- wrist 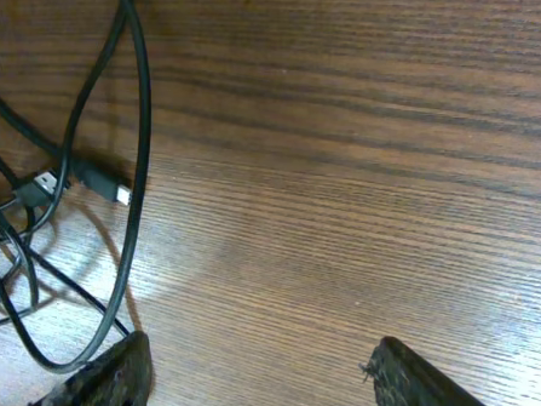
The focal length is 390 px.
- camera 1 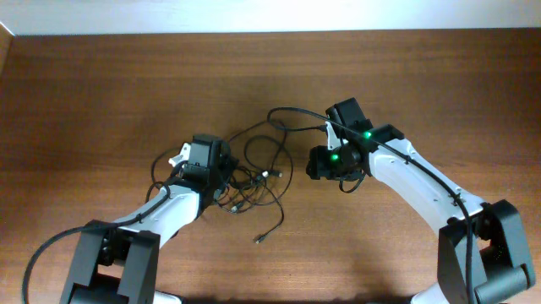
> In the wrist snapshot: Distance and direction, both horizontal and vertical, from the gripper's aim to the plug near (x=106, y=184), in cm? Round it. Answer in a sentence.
To point right at the plug near (x=106, y=184), I need to shift 7 centimeters left and 1 centimeter up.
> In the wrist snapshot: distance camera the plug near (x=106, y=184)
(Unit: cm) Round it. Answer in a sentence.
The plug near (x=106, y=184) has a depth from the camera of 18 centimeters.
